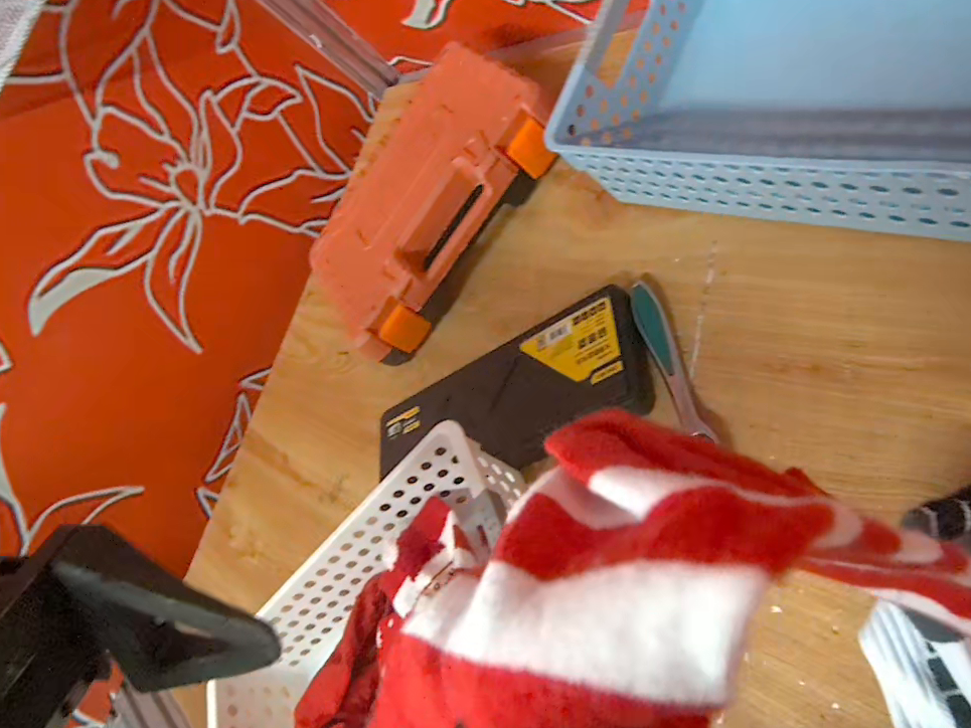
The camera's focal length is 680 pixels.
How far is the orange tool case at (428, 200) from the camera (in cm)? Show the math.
Actual size: about 25.8 cm
Endpoints: (343, 319), (519, 76)
Size in the image = sqrt((519 - 343)^2 + (319 - 76)^2) = 300 px
Depth = focal length * actual size / size in the image = 680 * 25.8 / 300 = 58.5 cm
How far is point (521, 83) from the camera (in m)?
0.57
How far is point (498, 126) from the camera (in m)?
0.58
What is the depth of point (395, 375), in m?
0.65
